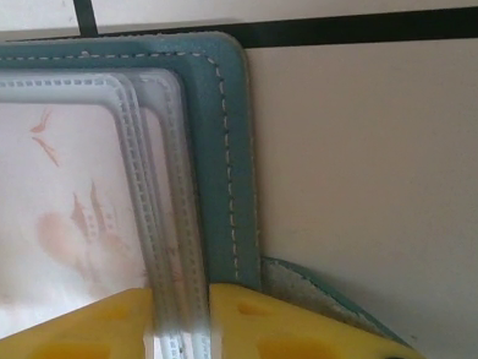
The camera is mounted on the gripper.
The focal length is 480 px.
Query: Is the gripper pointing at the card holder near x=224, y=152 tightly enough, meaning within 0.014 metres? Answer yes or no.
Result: No
